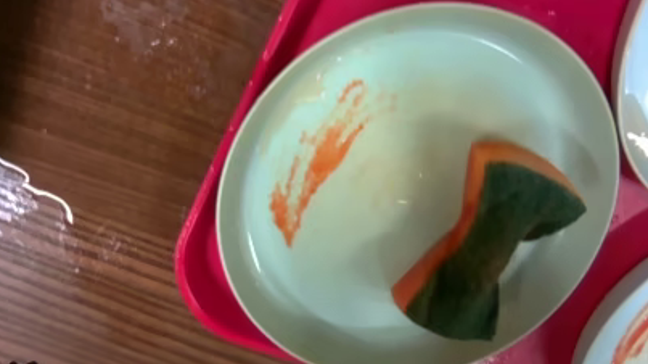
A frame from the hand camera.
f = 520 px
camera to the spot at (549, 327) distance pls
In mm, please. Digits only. 296
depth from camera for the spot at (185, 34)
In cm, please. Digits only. 21
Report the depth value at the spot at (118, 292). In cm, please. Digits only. 25
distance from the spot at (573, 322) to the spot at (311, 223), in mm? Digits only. 168
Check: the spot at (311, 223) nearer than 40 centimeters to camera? yes
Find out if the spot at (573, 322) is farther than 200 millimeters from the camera yes
